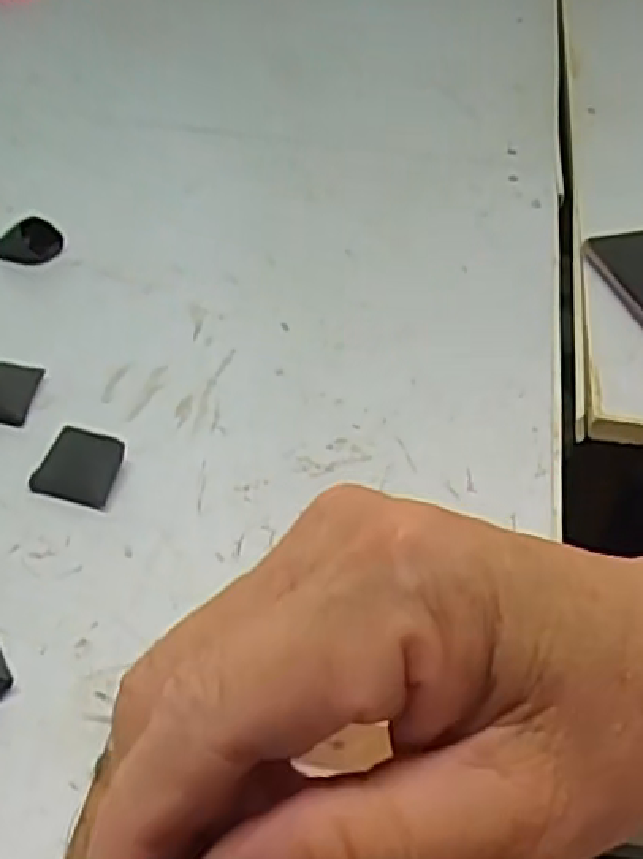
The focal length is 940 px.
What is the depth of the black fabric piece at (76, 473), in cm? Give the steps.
Edges: (44, 457), (117, 477)
True size ≈ 3.8 cm
Apparent size = √((117 - 44)² + (477 - 457)²) = 76 px
Depth = focal length × true size / apparent size = 940 × 3.8 / 76 = 47.0 cm
